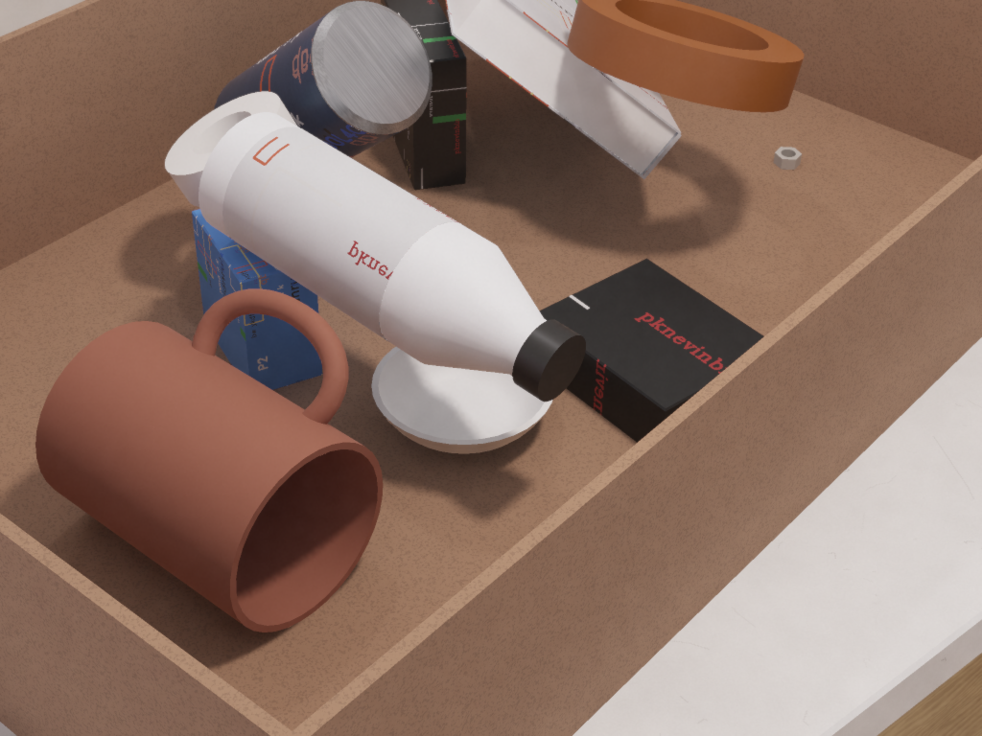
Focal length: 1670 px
Input: hey which is further back, the nut at pixel 787,158 or the surface at 24,24
Output: the surface at 24,24
Input: hey which is further back, the surface at 287,651 or the book at pixel 565,77
Output: the book at pixel 565,77
Input: hey which is further back, the surface at 595,166 or the surface at 895,490
Output: the surface at 595,166
Input: hey which is further back, the surface at 438,408 or the surface at 498,136
Output: the surface at 498,136
